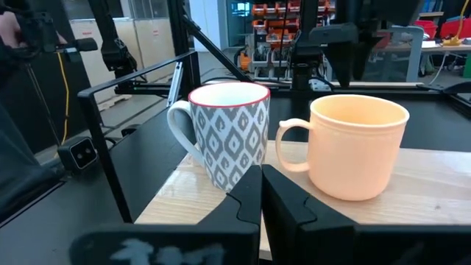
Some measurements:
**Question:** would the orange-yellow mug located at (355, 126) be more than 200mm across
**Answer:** nope

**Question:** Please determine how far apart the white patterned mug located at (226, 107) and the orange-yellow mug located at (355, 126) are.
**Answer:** Approximately 109mm.

